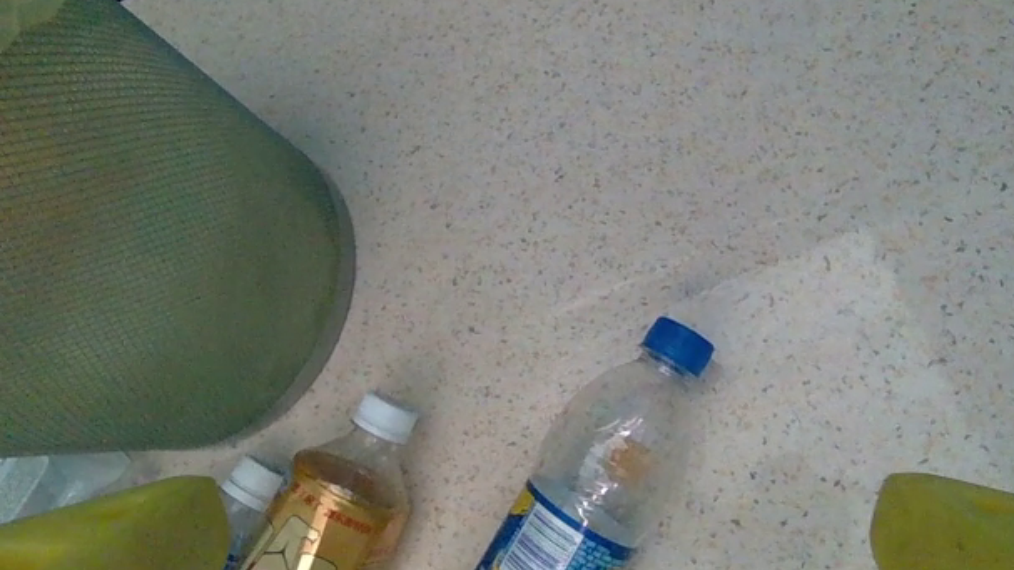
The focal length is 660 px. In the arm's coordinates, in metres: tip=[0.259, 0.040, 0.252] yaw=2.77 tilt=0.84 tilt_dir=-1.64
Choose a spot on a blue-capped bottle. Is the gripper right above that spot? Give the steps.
Blue-capped bottle: at (598, 485)
Spot straight below the gripper: (708, 496)
Gap right in the picture ≈ -0.039 m
Gap up in the picture ≈ 0.005 m
Picture right, in the arm's axes = (cos(yaw), sin(yaw)) = (cos(2.77), sin(2.77)) = (-0.932, 0.363)
Picture up, in the arm's axes = (-sin(yaw), cos(yaw)) = (-0.363, -0.932)
Move = gap right * picture right + gap up * picture up = -0.039 * (-0.932, 0.363) + 0.005 * (-0.363, -0.932) = (0.035, -0.019) m
New position = tip + move = (0.259, 0.040) + (0.035, -0.019) = (0.294, 0.021) m
Distance to move = sqrt(0.035^2 + (-0.019)^2) = 0.040 m
Lined up (within 0.02 m)? 0.040 >= 0.02, so no
